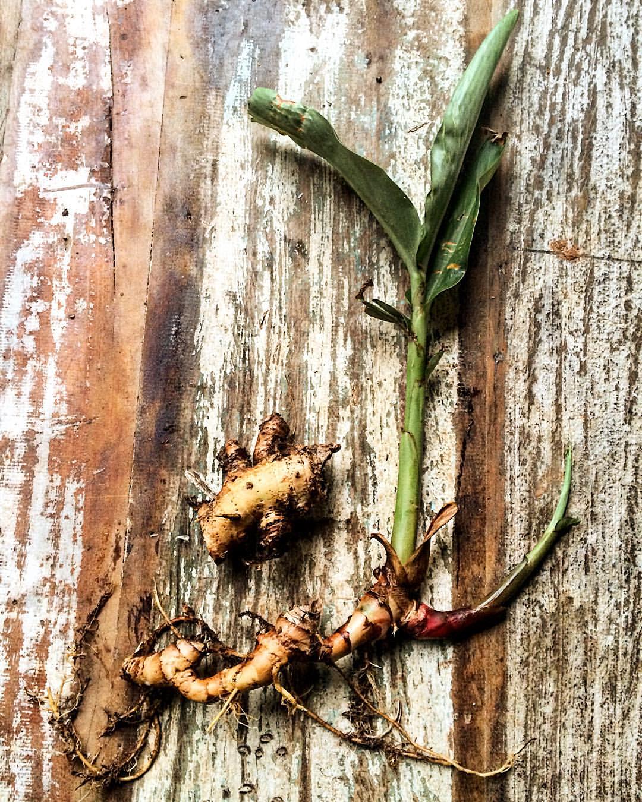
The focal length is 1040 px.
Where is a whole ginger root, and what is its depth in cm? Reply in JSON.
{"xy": [264, 492], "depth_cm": 48.2}
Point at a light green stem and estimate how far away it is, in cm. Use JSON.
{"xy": [411, 431], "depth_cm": 49.1}
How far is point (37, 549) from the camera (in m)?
0.509
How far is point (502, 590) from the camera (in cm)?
48.2
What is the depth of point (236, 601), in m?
0.498
